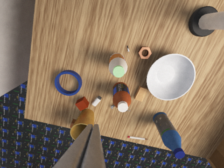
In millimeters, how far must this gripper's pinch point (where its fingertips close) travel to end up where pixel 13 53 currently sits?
741

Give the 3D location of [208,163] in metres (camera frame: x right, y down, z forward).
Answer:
(1.305, 1.079, 1.841)

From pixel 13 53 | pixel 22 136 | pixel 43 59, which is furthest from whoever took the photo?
pixel 22 136

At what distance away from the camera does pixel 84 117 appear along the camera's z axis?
503 millimetres

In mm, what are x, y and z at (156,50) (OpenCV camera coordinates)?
(159, -115, 483)

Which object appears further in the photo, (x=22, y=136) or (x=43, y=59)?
(x=22, y=136)

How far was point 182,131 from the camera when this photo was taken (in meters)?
0.607

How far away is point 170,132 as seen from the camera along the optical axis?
1.501 feet

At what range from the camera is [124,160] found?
181.4 cm

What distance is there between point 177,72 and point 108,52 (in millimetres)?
264

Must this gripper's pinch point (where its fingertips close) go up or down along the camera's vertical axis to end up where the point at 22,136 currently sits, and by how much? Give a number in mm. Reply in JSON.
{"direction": "down", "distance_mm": 565}

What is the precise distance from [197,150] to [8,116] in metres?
1.778

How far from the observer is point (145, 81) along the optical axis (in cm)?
52.4

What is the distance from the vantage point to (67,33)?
18.34 inches

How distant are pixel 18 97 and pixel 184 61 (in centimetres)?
159.7

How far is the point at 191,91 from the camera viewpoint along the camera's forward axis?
1.765 ft

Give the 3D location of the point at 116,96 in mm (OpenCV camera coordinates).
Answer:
(15, 37, 437)

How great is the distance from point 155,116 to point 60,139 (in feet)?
4.810

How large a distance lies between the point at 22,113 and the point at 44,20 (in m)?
1.439

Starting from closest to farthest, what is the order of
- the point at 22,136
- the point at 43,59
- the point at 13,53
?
the point at 43,59, the point at 13,53, the point at 22,136

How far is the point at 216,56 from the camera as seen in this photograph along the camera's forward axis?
1.600 ft

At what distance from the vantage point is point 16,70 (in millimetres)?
752

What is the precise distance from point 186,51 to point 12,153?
217.6 cm

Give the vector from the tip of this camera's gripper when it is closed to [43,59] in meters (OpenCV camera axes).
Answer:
(-0.219, -0.127, 0.366)
